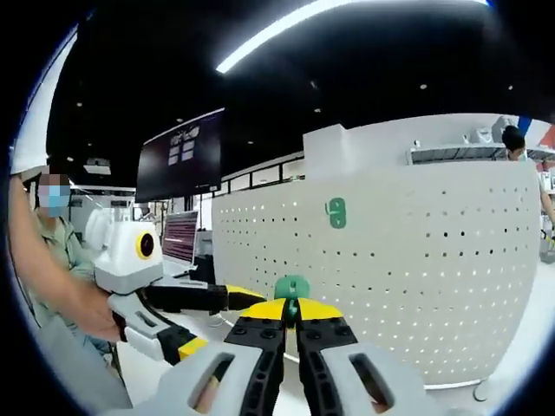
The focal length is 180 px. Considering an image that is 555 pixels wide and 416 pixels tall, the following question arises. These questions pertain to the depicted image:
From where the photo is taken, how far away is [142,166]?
730mm

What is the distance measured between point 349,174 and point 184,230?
0.757m

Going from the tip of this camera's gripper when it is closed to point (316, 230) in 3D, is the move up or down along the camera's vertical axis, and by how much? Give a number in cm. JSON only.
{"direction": "up", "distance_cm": 2.9}

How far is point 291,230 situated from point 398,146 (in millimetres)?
2671

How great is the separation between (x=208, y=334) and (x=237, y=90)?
270.0 centimetres

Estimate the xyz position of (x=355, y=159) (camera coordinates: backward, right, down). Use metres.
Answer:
(-2.664, 1.047, -0.850)

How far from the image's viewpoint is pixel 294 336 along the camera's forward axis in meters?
0.306

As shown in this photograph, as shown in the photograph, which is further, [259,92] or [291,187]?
[259,92]

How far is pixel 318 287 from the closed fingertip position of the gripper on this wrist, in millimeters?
169

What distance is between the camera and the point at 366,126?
99.49 inches

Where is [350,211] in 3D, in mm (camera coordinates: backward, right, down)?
(-249, 88, -2)

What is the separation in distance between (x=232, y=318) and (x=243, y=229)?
271 millimetres

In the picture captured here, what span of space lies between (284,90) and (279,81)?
0.178 meters

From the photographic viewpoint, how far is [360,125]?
2.626 metres

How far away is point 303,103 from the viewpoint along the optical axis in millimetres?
2408

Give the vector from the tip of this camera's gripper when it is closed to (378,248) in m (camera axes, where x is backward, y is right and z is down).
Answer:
(-0.096, 0.110, -0.008)

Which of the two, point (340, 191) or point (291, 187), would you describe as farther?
point (291, 187)

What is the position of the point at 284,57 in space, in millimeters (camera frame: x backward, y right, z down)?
(-1578, -41, -1828)

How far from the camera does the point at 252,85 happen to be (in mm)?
2017

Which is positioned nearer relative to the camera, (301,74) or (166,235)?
(166,235)

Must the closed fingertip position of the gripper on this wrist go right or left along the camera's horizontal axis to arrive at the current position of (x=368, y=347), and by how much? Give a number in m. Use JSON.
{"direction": "right", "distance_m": 0.018}

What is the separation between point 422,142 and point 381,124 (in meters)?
0.726

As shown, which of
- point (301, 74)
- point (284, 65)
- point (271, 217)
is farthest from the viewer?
point (301, 74)

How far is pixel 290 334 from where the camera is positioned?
312mm

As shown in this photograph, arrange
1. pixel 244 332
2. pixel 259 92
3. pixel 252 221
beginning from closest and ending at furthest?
pixel 244 332 → pixel 252 221 → pixel 259 92

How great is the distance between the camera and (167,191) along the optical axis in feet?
2.231

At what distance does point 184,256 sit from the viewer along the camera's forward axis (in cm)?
68.8
